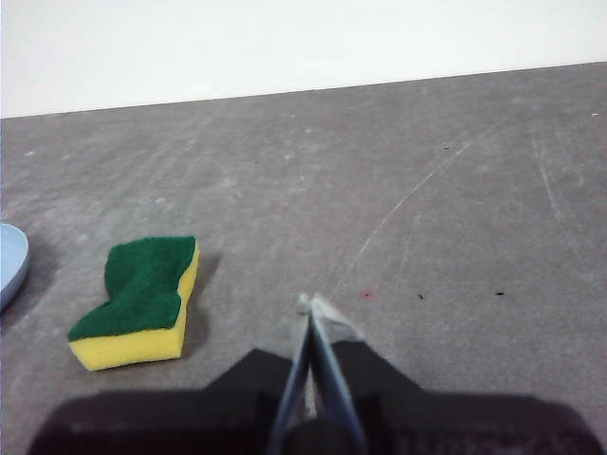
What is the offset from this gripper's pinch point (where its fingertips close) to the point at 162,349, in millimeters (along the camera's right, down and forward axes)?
(-92, 51, 134)

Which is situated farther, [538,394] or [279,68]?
[279,68]

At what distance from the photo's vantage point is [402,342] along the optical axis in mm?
268

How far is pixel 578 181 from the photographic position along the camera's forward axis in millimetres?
400

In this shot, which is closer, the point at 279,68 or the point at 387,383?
the point at 387,383

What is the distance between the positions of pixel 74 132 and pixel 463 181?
613mm

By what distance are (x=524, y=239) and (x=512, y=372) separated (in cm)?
13.2

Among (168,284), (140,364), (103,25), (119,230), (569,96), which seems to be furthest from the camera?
(103,25)

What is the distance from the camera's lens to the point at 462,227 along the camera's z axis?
361mm

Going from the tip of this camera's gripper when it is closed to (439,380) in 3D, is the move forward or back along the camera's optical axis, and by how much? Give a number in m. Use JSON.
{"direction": "forward", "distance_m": 0.110}

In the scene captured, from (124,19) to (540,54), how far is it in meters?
0.679

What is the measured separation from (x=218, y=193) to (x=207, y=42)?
0.382 m

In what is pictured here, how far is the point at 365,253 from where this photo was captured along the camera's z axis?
0.348m

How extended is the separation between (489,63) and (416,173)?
1.238 ft

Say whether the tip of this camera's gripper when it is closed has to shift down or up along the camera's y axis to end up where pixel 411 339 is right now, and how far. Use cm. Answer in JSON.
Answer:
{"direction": "down", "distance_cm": 4.6}

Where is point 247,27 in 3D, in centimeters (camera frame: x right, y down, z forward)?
(-10.5, -32.5, 70.2)

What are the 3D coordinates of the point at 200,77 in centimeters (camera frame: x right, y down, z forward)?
(-19.4, -26.3, 75.5)

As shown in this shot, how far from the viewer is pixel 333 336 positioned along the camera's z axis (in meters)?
0.103

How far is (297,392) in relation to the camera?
0.103m

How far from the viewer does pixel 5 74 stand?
0.781 m

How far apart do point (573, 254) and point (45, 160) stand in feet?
2.135

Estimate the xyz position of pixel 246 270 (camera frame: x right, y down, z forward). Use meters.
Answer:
(-0.053, 0.036, 0.347)

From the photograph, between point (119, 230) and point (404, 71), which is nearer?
point (119, 230)

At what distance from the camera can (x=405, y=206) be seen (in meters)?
0.400

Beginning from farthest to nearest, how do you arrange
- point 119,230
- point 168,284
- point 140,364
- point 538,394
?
point 119,230 > point 168,284 > point 140,364 > point 538,394

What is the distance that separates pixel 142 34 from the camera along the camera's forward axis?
0.722 m

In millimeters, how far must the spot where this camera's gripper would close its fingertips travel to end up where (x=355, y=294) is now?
180
